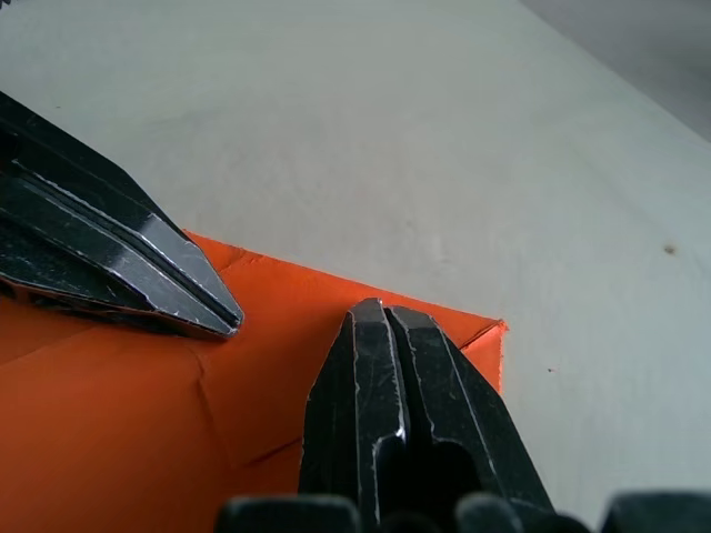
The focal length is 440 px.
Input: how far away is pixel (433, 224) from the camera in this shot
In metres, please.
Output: 0.132 m
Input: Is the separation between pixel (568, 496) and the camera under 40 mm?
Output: no
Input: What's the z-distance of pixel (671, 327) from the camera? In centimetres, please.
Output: 12.2 cm
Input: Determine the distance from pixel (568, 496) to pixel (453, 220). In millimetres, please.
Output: 77 mm
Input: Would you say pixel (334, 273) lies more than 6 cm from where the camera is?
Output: yes
